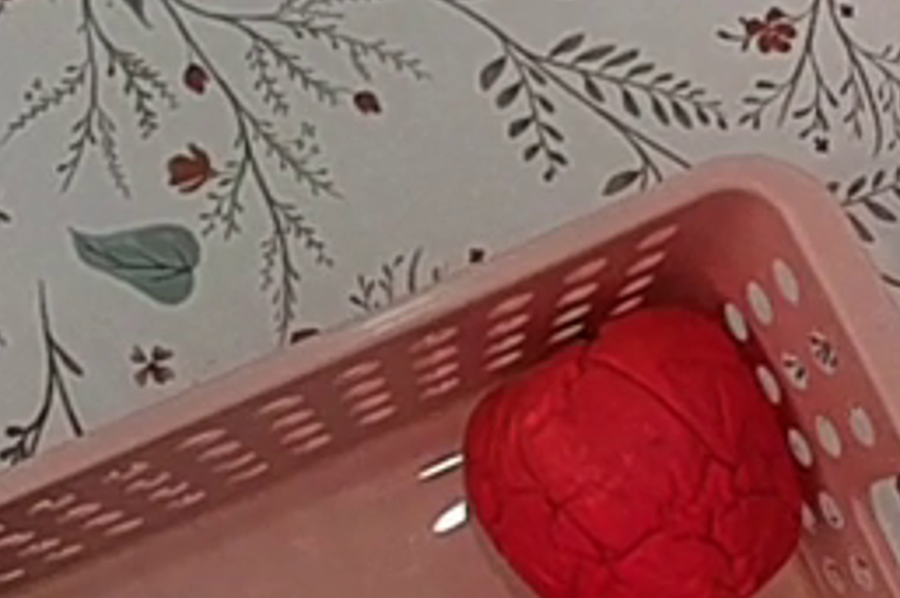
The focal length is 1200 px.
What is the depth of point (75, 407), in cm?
27.5
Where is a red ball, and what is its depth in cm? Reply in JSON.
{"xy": [628, 480], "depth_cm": 20.6}
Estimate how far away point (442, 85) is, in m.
0.299
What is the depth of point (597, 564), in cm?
20.8
